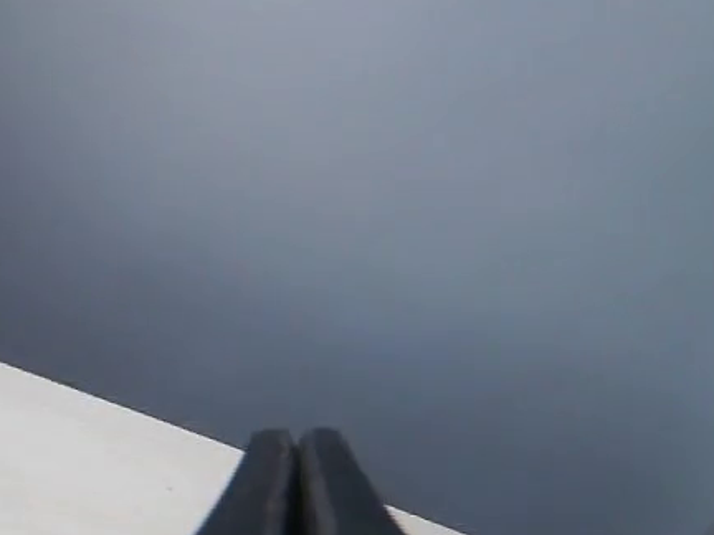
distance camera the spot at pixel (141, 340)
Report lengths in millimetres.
980 mm from the camera.
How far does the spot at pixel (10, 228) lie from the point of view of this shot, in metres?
Depth: 0.901 m.
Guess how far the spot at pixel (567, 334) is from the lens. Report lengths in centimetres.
115.1 cm or so.
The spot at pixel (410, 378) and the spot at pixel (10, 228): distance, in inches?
Around 21.4 in, point to point.
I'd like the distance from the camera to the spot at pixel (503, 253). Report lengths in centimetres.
It's roughly 108.9 cm from the lens.
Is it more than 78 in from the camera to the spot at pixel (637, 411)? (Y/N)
N
